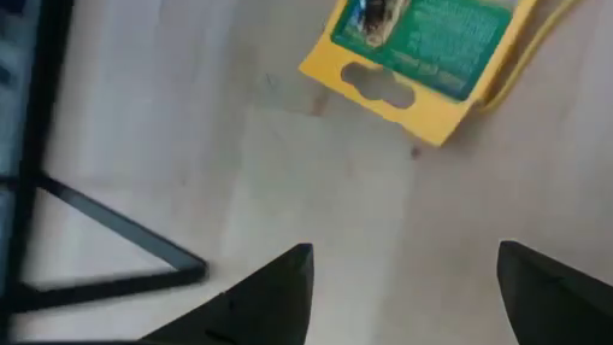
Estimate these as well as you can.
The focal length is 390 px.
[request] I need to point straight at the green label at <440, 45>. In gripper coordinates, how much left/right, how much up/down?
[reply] right 1.3 cm / up 5.6 cm
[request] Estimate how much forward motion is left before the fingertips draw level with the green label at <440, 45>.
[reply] 3.7 cm
